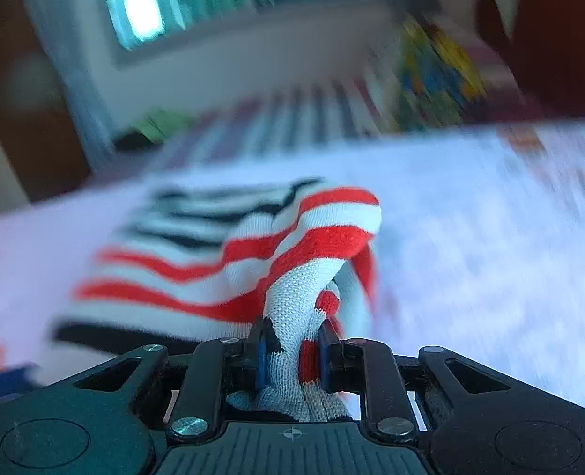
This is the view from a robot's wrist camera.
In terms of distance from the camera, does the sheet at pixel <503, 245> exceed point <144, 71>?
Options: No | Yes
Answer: No
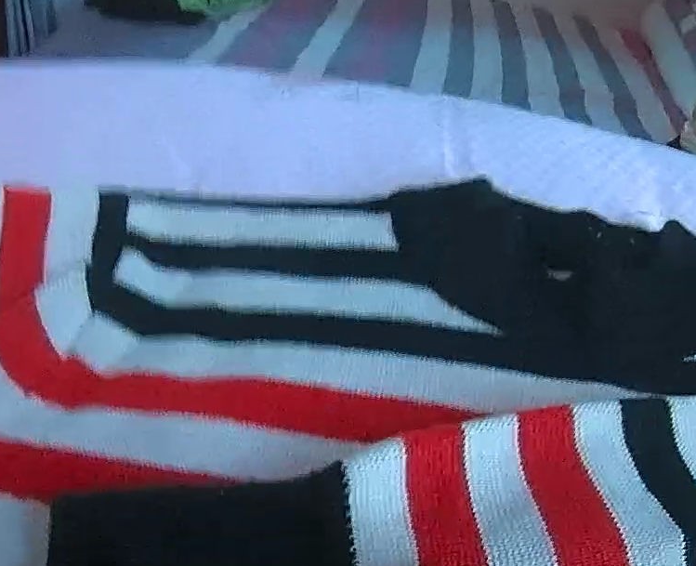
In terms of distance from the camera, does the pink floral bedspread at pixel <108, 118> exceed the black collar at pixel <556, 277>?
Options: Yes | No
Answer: Yes
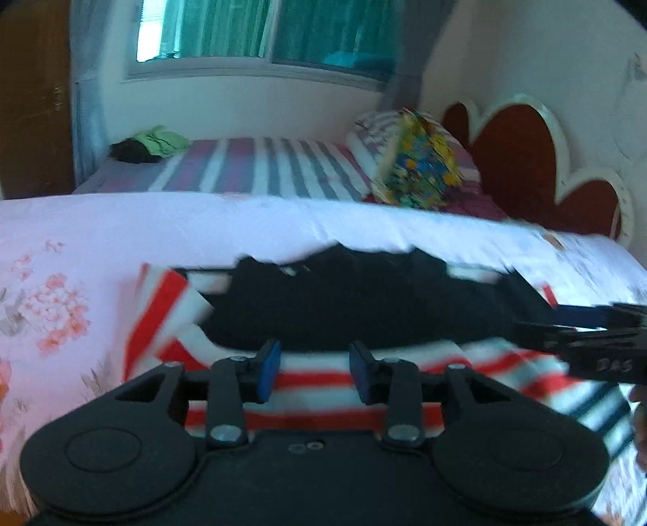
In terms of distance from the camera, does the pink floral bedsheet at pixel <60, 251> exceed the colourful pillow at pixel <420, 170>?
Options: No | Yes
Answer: No
